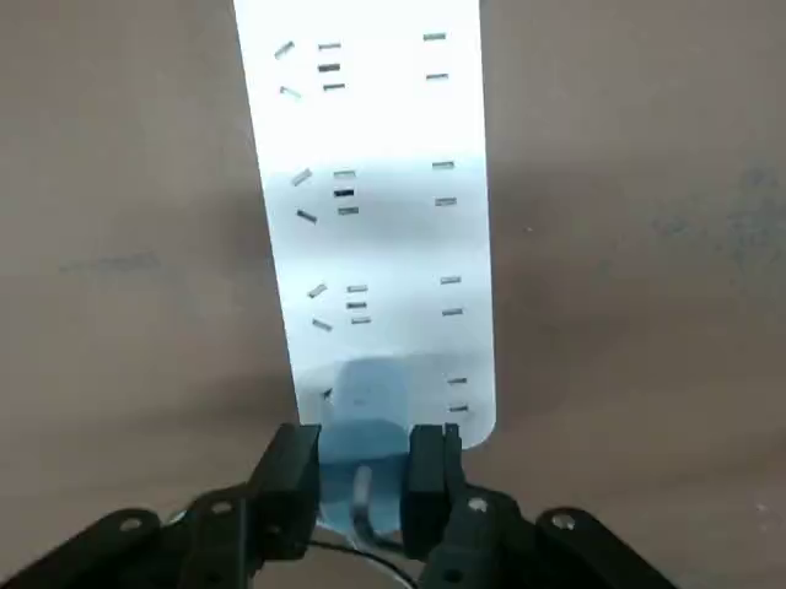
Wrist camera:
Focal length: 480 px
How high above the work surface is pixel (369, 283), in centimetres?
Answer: 2.2
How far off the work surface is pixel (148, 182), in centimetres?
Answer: 0.0
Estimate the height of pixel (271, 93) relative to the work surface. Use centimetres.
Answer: 2.0
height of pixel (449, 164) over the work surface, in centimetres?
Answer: 2.2
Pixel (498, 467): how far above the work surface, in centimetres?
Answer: 0.0
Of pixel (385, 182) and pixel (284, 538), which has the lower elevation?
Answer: pixel (385, 182)
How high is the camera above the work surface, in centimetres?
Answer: 19.6
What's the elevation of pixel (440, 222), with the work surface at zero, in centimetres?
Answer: 2.2
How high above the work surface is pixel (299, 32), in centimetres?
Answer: 2.0
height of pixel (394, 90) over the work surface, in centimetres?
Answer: 2.1
